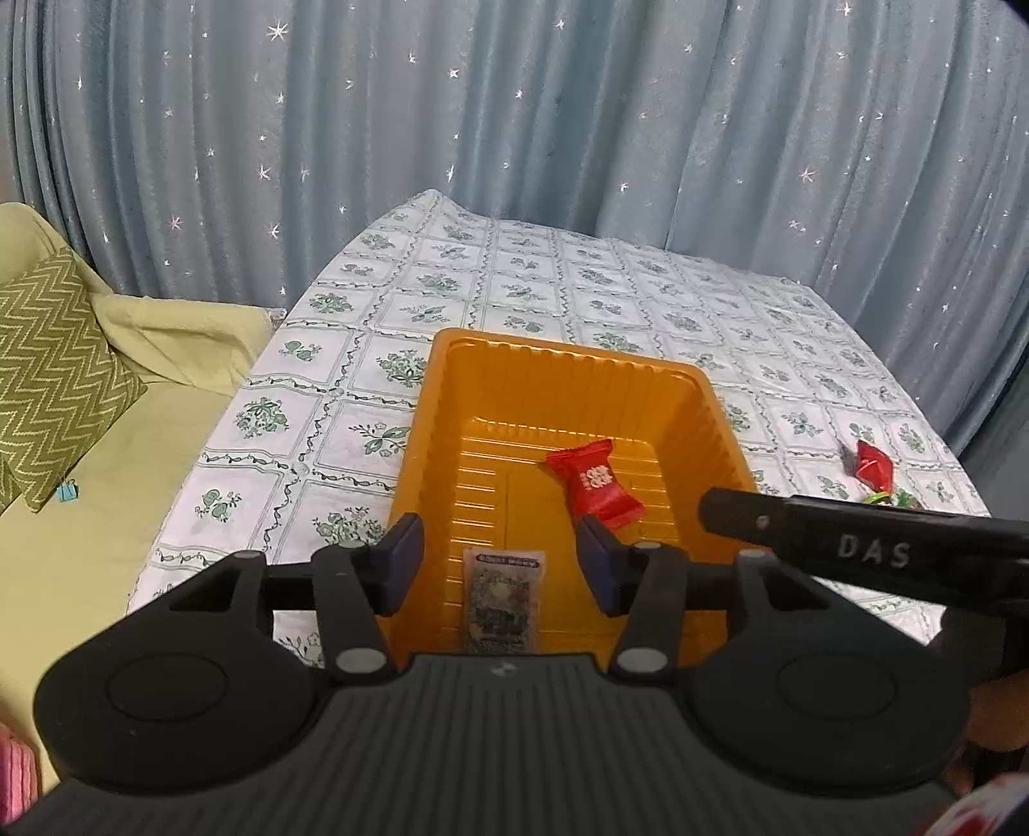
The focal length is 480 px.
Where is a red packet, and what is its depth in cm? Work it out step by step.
Pixel: (595, 492)
Opposite edges: (577, 447), (616, 529)
Size in pixels = sqrt((616 - 577)^2 + (529 - 447)^2) = 91 px
Real size: about 6.2 cm
Depth = focal length * real size / size in pixels = 480 * 6.2 / 91 = 32.7 cm
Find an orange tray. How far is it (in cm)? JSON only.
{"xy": [501, 402], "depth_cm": 37.3}
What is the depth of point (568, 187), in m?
0.81
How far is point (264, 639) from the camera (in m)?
0.06
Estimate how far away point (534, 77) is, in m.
0.66
